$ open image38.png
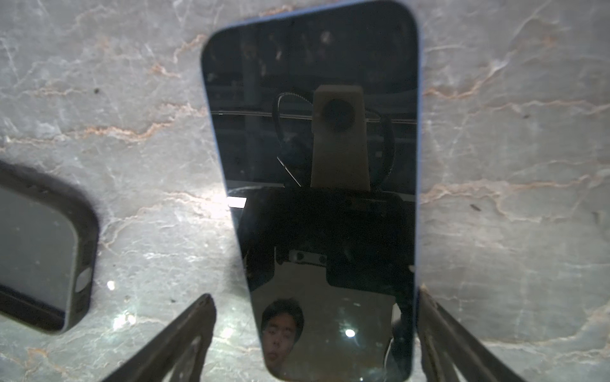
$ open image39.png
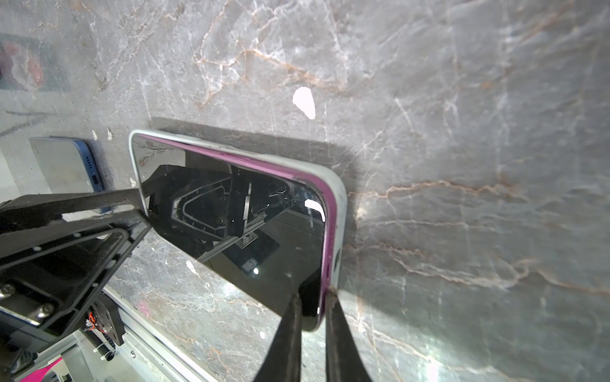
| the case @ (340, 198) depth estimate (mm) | 86 |
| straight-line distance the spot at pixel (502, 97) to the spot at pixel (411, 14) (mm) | 35 |
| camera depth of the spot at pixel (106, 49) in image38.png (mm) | 82 |
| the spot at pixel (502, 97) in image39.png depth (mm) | 60 |
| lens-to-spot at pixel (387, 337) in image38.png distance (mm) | 94 |
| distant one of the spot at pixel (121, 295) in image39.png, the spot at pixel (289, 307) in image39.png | spot at pixel (121, 295) in image39.png |
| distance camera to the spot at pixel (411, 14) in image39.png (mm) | 65 |
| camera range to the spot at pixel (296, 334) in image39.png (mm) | 71 |
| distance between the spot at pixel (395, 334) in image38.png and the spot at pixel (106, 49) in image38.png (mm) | 159 |
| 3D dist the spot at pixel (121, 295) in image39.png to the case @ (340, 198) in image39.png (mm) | 362 |
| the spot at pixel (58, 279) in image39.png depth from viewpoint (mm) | 134 |
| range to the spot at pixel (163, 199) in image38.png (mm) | 96 |
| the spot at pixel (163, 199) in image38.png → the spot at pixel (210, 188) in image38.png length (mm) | 24 |
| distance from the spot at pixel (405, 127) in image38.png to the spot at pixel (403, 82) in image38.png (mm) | 13 |
